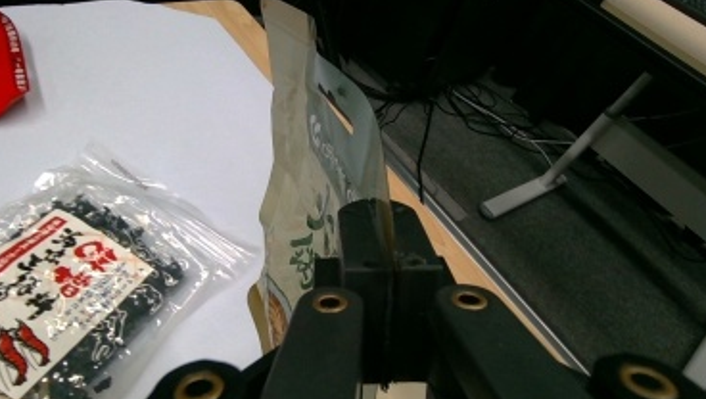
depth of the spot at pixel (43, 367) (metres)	0.3
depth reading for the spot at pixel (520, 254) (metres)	1.5
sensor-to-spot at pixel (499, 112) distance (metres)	2.0
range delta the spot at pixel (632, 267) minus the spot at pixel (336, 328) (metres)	1.5
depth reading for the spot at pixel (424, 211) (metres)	0.5
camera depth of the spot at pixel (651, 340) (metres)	1.4
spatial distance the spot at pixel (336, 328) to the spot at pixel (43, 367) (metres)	0.3
